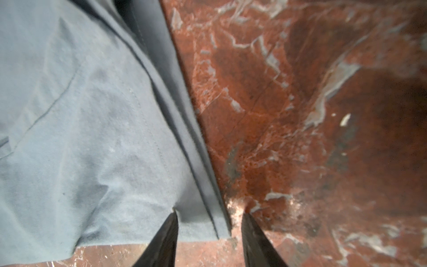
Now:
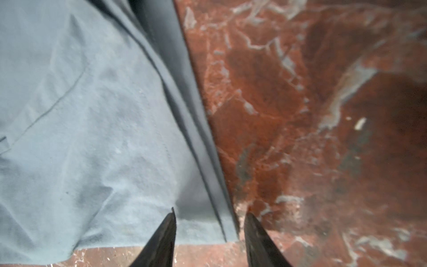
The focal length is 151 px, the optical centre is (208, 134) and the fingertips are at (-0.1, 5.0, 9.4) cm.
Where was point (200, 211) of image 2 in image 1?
[192, 208]
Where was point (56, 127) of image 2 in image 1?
[54, 129]
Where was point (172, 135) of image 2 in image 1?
[162, 134]
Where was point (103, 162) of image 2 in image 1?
[98, 162]
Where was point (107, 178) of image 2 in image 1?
[102, 177]
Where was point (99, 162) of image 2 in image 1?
[94, 162]
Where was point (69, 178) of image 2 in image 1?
[64, 179]
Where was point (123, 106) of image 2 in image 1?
[114, 106]
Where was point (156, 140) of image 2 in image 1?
[148, 138]
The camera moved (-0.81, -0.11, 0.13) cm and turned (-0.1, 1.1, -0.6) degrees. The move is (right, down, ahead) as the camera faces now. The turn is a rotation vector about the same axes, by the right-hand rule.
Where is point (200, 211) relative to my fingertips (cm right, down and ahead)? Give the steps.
Same point in image 1: (192, 208)
Lens distortion: small
With the camera's turn undone = (192, 208) rotated by (0.1, -1.1, 0.6) degrees = (188, 208)
Shift in x = 188 - 200 = -12 px
Pixels from centre = 188 - 208 = -20 px
Depth = (focal length * move right - pixels from centre * move ahead) / shift = (151 * (-0.81) - (-20) * 0.13) / (-12) = (-122.31 - (-2.6)) / (-12) = -119.71 / (-12) = 10.0 cm
Right of the camera ~ -0.5 cm
Down from the camera ~ 4.8 cm
Offset = (right, down, depth) - fingertips = (-0.5, 4.8, 10.0) - (-0.1, 5.0, 9.4) = (-0.4, -0.2, 0.6) cm
Between the fingers? maybe
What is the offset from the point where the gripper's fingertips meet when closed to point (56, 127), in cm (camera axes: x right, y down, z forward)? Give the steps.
Same point in image 1: (54, 129)
Lens distortion: small
With the camera's turn undone = (54, 129) rotated by (0.1, -1.1, 0.6) degrees = (48, 127)
Shift in x = 48 - 56 = -8 px, too small to triangulate
Depth ~ 10.0 cm
Right of the camera = (x - centre x) * depth / focal length = (56 - 208) * 10.0 / 151 = -10.1 cm
Down from the camera = (y - centre y) * depth / focal length = (127 - 134) * 10.0 / 151 = -0.5 cm
Offset = (right, down, depth) - fingertips = (-10.1, -0.5, 10.0) - (-0.1, 5.0, 9.4) = (-10.0, -5.5, 0.6) cm
Between the fingers? no
